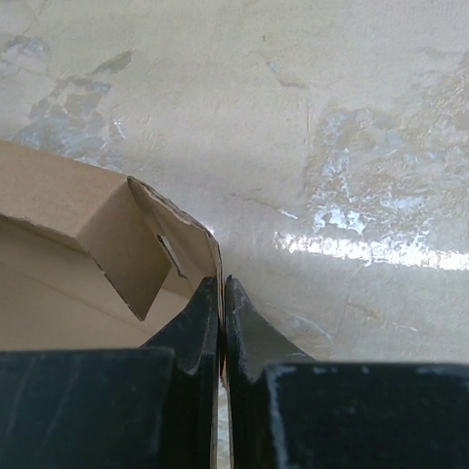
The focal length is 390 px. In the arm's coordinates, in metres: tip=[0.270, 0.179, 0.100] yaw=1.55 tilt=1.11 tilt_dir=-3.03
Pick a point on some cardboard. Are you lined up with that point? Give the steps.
Cardboard: pixel (38, 249)
Spot straight below the gripper: (260, 299)
Error right in the picture ≈ -0.156 m
Error up in the picture ≈ 0.036 m
Picture right, in the arm's axes = (cos(yaw), sin(yaw)) = (cos(1.55), sin(1.55)) = (0.021, 1.000)
Picture up, in the arm's axes = (-sin(yaw), cos(yaw)) = (-1.000, 0.021)
Move = error right * picture right + error up * picture up = -0.156 * (0.021, 1.000) + 0.036 * (-1.000, 0.021) = (-0.039, -0.155) m
New position = tip + move = (0.270, 0.179) + (-0.039, -0.155) = (0.231, 0.024) m
Distance to move = sqrt((-0.039)^2 + (-0.155)^2) = 0.160 m
Lined up (within 0.02 m)? 0.160 >= 0.02, so no
